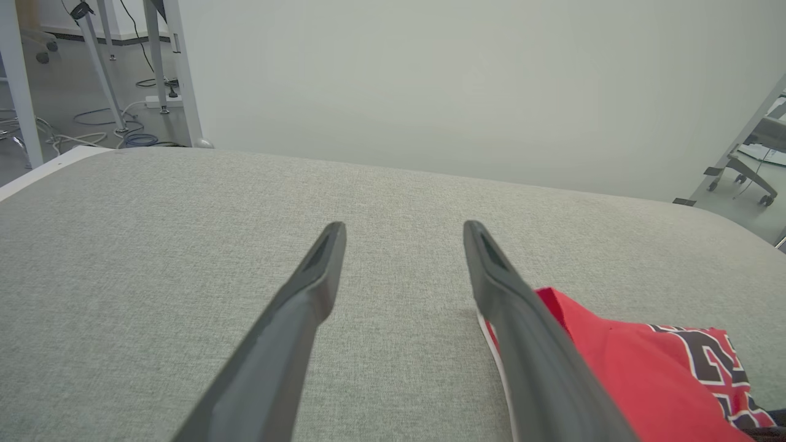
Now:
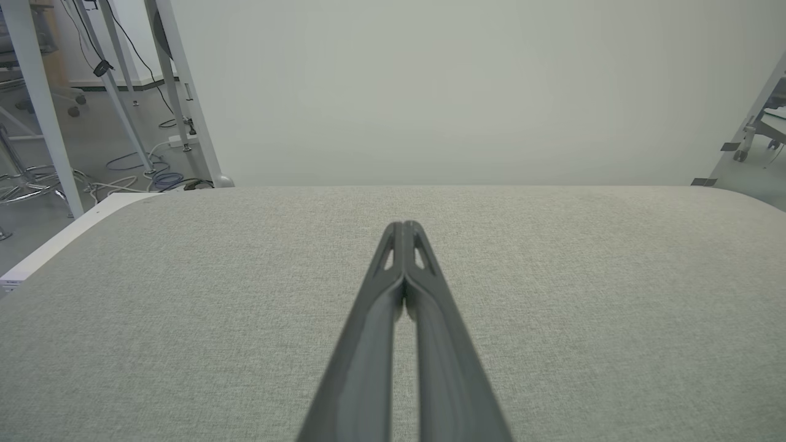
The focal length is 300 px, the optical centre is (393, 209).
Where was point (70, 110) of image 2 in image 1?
[39, 55]
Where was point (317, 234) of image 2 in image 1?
[310, 205]
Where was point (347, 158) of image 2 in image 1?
[341, 136]
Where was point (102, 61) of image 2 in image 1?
[81, 3]
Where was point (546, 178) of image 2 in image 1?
[537, 181]
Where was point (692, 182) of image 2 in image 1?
[674, 200]
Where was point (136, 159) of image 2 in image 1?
[108, 116]
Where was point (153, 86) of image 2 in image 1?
[135, 42]
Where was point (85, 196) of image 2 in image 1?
[47, 148]
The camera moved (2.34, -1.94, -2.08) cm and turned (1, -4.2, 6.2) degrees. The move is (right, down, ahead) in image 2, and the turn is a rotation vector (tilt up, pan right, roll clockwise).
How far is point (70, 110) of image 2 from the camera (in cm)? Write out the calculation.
Match in image 1: (39, 55)
Lens distortion: too large to triangulate
Estimated depth ≈ 200.1 cm
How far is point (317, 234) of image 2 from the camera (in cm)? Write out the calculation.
Match in image 1: (310, 205)
Lens distortion: small
Corrected for the turn = (310, 205) rotated by (-1, 4.2, -6.2) degrees = (334, 218)
Disparity in x = 334 - 317 = 17 px
Pixels from centre = 334 - 393 = -59 px
Depth = (focal length × move right - pixels from centre × move ahead) / disparity = (300 × 2.34 - (-59) × (-2.08)) / 17 = (702 - 122.72) / 17 = 579.28 / 17 = 34.1 cm
